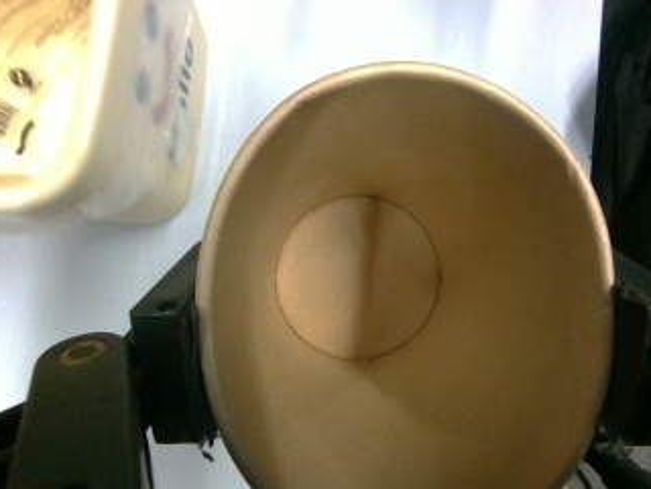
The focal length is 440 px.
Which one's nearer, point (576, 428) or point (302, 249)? point (576, 428)
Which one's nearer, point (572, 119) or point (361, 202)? point (361, 202)
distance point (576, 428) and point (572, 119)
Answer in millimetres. 296 millimeters
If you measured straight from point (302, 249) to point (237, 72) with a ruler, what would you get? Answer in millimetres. 204 millimeters
